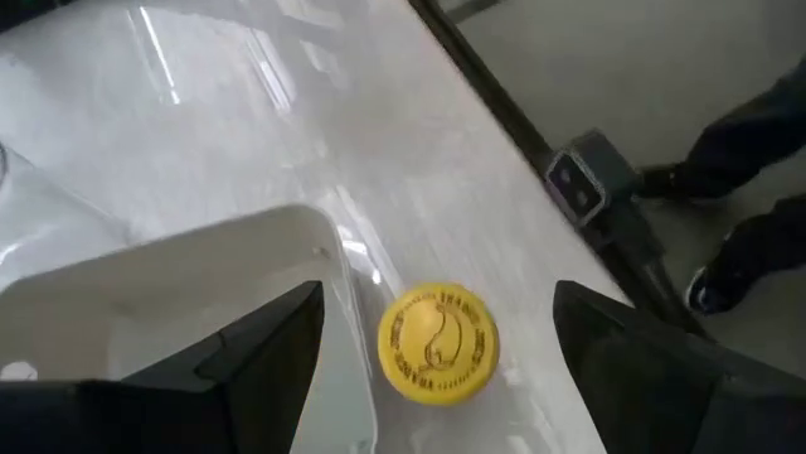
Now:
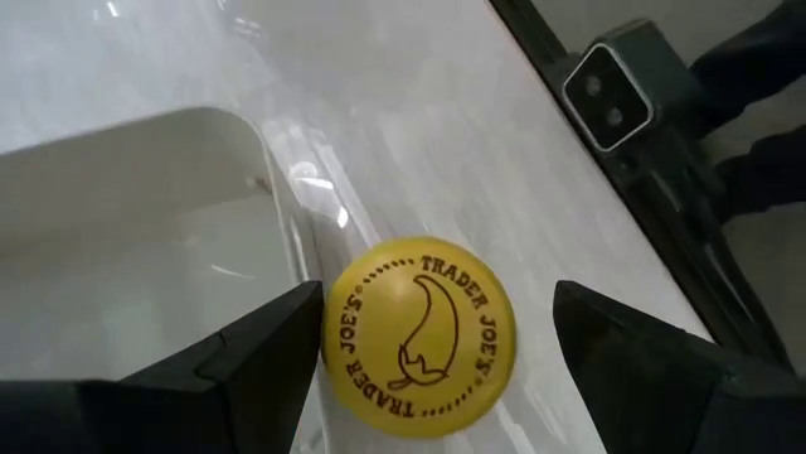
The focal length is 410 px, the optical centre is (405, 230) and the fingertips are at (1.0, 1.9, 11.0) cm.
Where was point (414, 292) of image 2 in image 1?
[435, 315]
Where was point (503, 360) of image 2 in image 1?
[488, 355]
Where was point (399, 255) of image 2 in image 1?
[426, 291]
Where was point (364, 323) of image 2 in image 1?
[405, 332]
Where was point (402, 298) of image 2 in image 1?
[428, 318]
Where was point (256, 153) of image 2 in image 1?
[324, 231]
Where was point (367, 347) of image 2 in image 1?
[406, 346]
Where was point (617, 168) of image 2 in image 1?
[592, 235]
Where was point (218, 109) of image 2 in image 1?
[303, 203]
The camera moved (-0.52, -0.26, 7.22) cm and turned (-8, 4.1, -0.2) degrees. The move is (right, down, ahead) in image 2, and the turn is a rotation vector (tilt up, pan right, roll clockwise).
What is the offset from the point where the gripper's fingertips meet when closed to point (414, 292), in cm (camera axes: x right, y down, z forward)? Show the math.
Match in image 1: (435, 315)
Lens distortion: small
Corrected for the turn = (435, 315) rotated by (8, -4.1, 0.2) degrees = (405, 256)
Disparity in y = 256 - 292 = -36 px
Pixels from centre = 256 - 230 = 26 px
Depth = (focal length × move down - pixels from centre × move ahead) / disparity = (410 × (-0.26) - 26 × 7.22) / (-36) = (-106.6 - 187.72) / (-36) = -294.32 / (-36) = 8.2 cm
Right of the camera = (x - centre x) × depth / focal length = (414 - 405) × 8.2 / 410 = 0.2 cm
Down from the camera = (y - centre y) × depth / focal length = (292 - 230) × 8.2 / 410 = 1.2 cm
Offset = (right, down, depth) - fingertips = (0.2, 1.2, 8.2) - (1.0, 1.9, 11.0) = (-0.8, -0.7, -2.8) cm
Is that point where the fingertips would close? maybe
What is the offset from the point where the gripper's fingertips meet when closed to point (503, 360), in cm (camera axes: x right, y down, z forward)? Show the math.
Match in image 1: (488, 355)
Lens distortion: small
Corrected for the turn = (488, 355) rotated by (8, -4.1, 0.2) degrees = (455, 294)
Disparity in y = 294 - 360 = -66 px
Pixels from centre = 294 - 230 = 64 px
Depth = (focal length × move down - pixels from centre × move ahead) / disparity = (410 × (-0.26) - 64 × 7.22) / (-66) = (-106.6 - 462.08) / (-66) = -568.68 / (-66) = 8.6 cm
Right of the camera = (x - centre x) × depth / focal length = (503 - 405) × 8.6 / 410 = 2.1 cm
Down from the camera = (y - centre y) × depth / focal length = (360 - 230) × 8.6 / 410 = 2.7 cm
Offset = (right, down, depth) - fingertips = (2.1, 2.7, 8.6) - (1.0, 1.9, 11.0) = (1.1, 0.8, -2.4) cm
Is that point where the fingertips would close? yes
